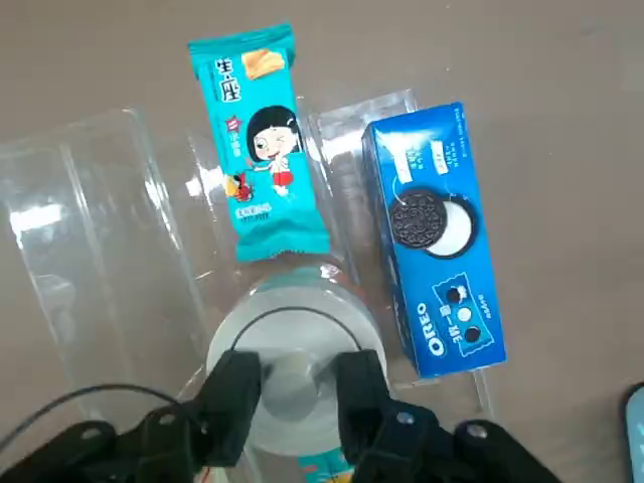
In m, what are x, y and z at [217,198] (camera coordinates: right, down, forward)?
(-0.091, -0.040, 0.329)

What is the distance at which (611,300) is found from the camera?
1.133 ft

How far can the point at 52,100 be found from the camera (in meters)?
0.32

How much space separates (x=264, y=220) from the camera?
0.21m

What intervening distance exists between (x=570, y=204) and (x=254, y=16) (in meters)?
0.31

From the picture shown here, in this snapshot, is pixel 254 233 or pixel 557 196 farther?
pixel 557 196

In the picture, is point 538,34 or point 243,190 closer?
point 243,190

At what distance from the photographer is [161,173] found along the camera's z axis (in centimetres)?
32.6

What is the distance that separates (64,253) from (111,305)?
5.9 centimetres

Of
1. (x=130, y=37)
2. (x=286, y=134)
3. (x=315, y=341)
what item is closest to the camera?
(x=315, y=341)

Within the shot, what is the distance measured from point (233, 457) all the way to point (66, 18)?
366mm

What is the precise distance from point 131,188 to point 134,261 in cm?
6.2

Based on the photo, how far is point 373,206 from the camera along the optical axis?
1.014ft

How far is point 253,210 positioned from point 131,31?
22.3 cm

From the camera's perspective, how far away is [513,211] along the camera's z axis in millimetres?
335

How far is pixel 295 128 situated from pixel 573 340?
1.038 ft

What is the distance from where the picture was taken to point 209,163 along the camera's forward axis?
0.33 meters

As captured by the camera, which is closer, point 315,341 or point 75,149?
point 315,341

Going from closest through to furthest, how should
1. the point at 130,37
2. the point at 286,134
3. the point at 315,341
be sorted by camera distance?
the point at 315,341 → the point at 286,134 → the point at 130,37

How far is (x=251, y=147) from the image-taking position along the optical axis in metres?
0.20

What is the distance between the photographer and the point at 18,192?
0.33 meters

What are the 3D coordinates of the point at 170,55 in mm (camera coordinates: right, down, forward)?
(-127, -156, 317)

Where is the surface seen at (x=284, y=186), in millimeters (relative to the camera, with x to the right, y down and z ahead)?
(-21, -31, 205)
